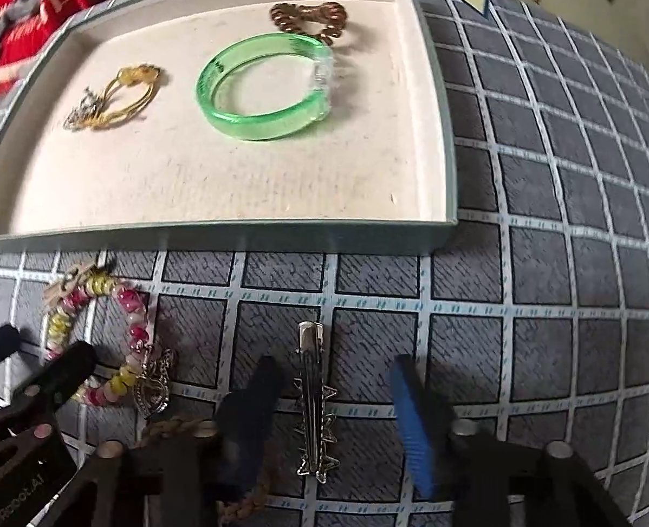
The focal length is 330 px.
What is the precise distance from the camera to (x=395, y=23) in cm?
18.3

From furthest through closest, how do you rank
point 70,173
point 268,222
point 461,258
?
point 70,173 → point 461,258 → point 268,222

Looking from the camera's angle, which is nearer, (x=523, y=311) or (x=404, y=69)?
(x=523, y=311)

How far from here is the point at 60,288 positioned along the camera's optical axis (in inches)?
5.55

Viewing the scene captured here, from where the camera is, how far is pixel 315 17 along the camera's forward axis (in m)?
0.174

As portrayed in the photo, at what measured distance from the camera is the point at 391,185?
0.482 ft

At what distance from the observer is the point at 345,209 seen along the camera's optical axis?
14.4cm

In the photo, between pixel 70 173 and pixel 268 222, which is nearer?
pixel 268 222

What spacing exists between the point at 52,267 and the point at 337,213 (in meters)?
0.164

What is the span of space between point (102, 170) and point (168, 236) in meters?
0.083

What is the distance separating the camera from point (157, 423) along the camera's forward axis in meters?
0.119

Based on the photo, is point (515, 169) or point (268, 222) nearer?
point (268, 222)

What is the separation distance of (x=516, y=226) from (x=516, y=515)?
0.139m

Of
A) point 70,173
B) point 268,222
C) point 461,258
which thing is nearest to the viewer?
point 268,222

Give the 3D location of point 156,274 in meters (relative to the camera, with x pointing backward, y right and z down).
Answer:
(-0.142, -0.078, 0.004)

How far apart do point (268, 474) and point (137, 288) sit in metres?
0.102

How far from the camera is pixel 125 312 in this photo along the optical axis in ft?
0.448

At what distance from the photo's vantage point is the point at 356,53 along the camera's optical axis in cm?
17.3

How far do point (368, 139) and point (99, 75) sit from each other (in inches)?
8.72

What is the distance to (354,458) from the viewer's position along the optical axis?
11.7 centimetres

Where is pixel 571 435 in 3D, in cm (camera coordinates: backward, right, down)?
(-11.1, 11.8, 8.0)

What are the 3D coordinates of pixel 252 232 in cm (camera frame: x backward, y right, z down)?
(-12.4, -2.7, -1.2)
